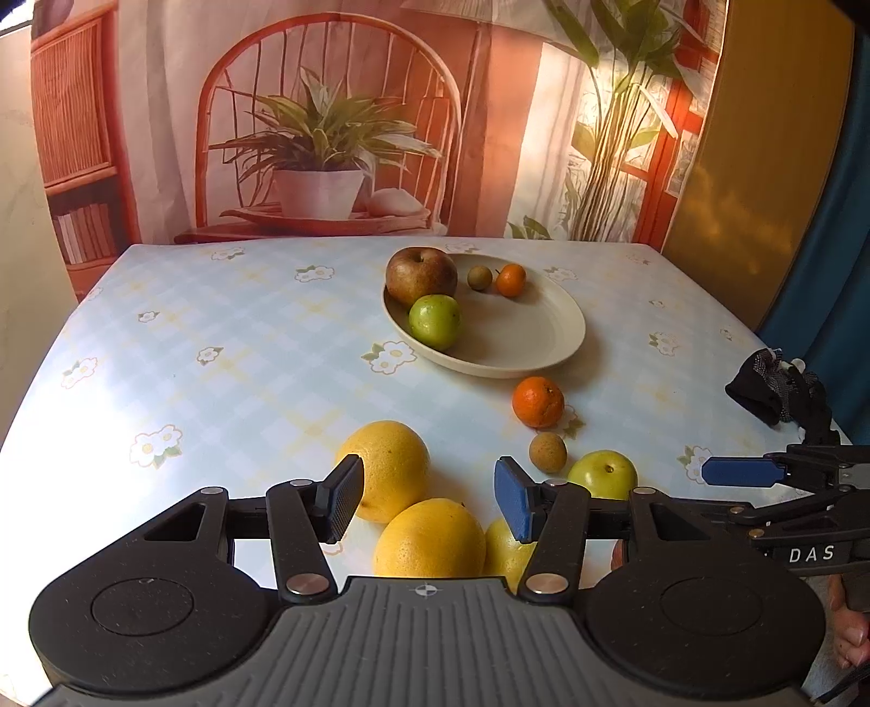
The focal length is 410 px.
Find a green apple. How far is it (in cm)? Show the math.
Location: (433, 317)
Edges: (434, 294), (434, 348)
Size in the image = 348 − 294 = 54 px
True size ≈ 4.5 cm
Distance = focal length × true size ÷ size in the image = 410 × 4.5 ÷ 54 = 34.2 cm
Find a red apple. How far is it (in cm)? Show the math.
Location: (418, 273)
Edges: (386, 284), (454, 264)
Size in the image = √((454 − 386)² + (284 − 264)²) = 71 px
True size ≈ 6.5 cm
Distance = focal length × true size ÷ size in the image = 410 × 6.5 ÷ 71 = 37.5 cm
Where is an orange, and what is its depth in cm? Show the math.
Location: (539, 401)
Edges: (516, 388), (560, 417)
Size in the image = √((560 − 516)² + (417 − 388)²) = 53 px
True size ≈ 4.0 cm
Distance = focal length × true size ÷ size in the image = 410 × 4.0 ÷ 53 = 30.9 cm
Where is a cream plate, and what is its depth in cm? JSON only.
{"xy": [517, 337], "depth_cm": 37.9}
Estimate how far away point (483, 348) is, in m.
0.361
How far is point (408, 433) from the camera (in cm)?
22.7
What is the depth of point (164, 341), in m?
0.330
